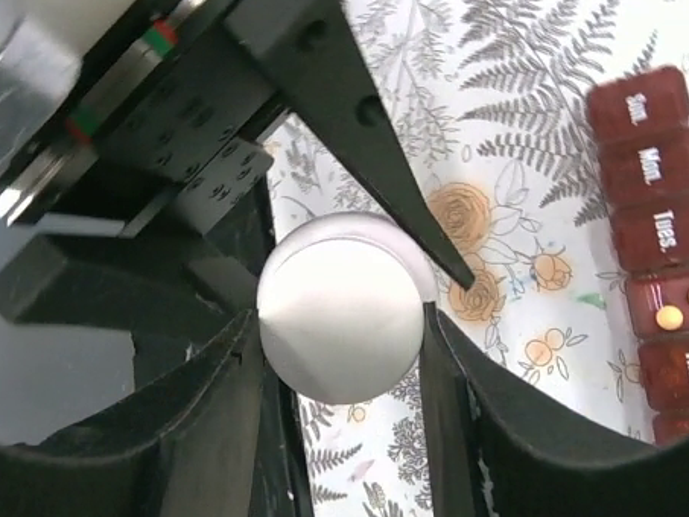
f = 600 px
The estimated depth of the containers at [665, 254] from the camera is 24 centimetres.
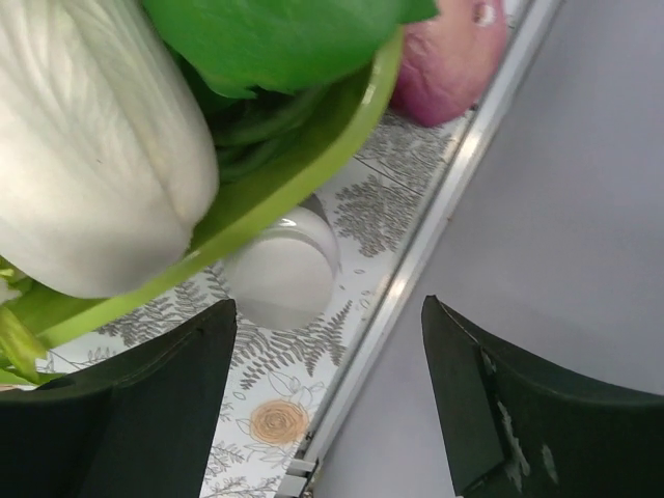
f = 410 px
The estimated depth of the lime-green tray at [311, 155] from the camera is 15 centimetres.
